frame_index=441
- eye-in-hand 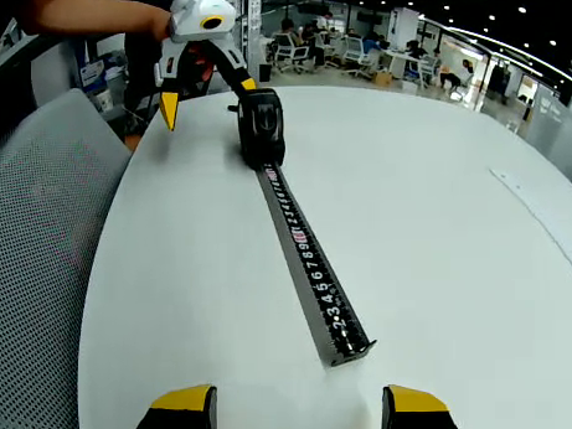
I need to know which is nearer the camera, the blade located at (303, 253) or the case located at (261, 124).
the blade
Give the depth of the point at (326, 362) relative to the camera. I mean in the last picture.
Maybe 14.0cm.
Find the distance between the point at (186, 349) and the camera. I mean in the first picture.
14.5cm from the camera.
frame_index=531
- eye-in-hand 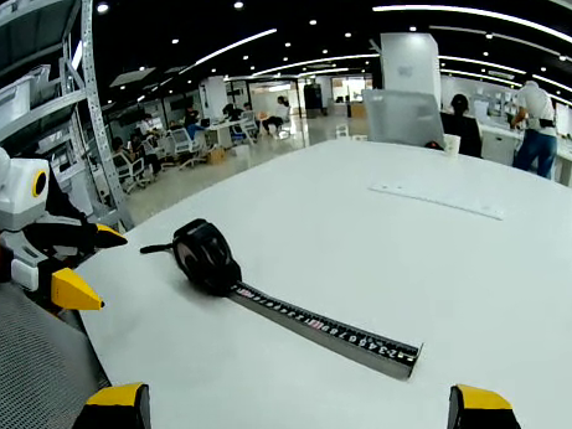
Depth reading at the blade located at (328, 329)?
About 22.6cm from the camera.
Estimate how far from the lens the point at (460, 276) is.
Somewhere near 27.2cm.
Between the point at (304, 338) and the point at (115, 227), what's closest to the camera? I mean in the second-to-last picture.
That's the point at (304, 338).
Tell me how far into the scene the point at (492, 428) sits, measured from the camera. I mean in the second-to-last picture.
The depth is 9.0cm.
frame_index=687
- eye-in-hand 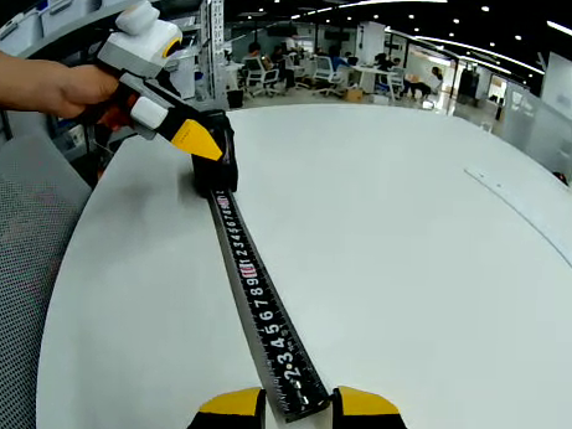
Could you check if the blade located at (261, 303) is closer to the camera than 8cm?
No
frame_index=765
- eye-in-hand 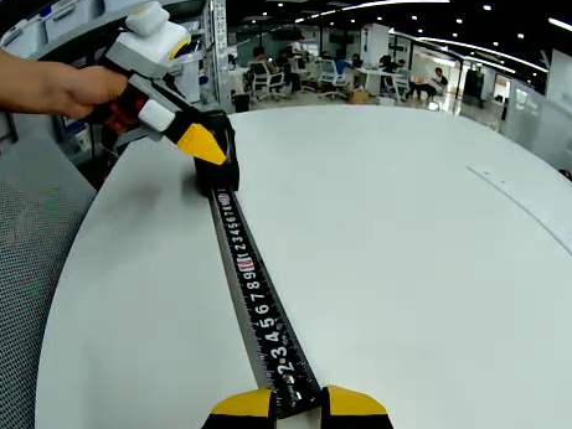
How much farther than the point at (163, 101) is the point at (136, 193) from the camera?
That's about 7.9cm.
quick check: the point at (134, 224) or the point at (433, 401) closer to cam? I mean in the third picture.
Pretty sure it's the point at (433, 401).
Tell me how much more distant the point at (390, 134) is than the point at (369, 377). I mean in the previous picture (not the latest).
Something like 34.8cm.
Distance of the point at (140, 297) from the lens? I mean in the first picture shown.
Depth: 17.2cm.
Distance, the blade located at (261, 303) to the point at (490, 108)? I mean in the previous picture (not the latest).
I get 589.5cm.
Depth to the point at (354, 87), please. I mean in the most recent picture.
Estimated at 446.2cm.
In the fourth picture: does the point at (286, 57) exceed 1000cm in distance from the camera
No
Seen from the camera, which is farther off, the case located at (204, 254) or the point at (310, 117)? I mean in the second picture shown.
The point at (310, 117) is further.
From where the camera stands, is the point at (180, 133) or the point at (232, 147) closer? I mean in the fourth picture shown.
The point at (180, 133) is closer to the camera.
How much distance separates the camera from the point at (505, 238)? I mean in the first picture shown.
Its depth is about 22.8cm.
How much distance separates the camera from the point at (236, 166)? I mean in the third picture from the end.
399.2cm or so.
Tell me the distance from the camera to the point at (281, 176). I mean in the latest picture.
The depth is 30.9cm.
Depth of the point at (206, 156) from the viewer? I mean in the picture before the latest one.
Maybe 23.8cm.
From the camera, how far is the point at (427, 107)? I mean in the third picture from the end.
111.7cm.
